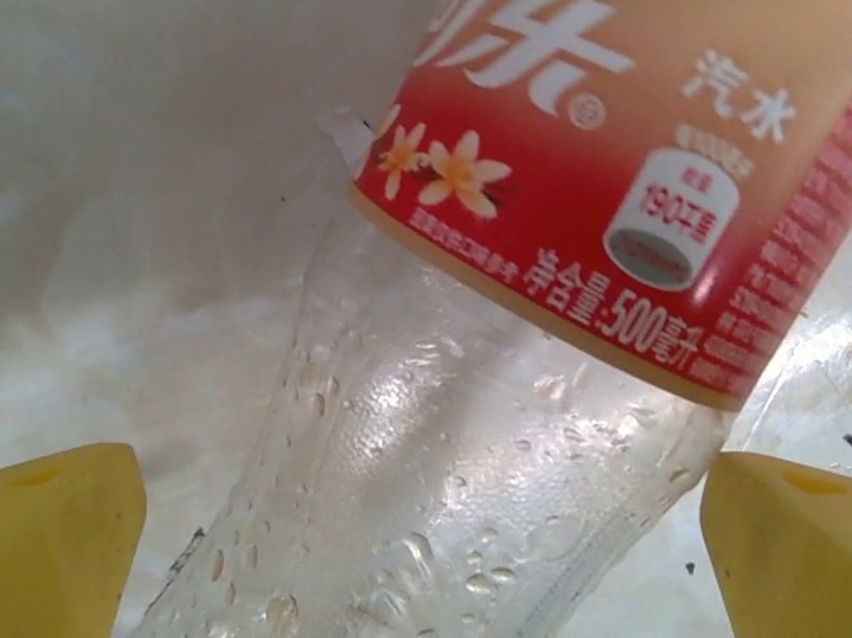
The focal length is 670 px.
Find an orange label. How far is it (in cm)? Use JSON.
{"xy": [655, 106], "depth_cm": 7.0}
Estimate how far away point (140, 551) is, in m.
0.14
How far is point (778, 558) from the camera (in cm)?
7.6
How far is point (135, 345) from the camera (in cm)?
12.7
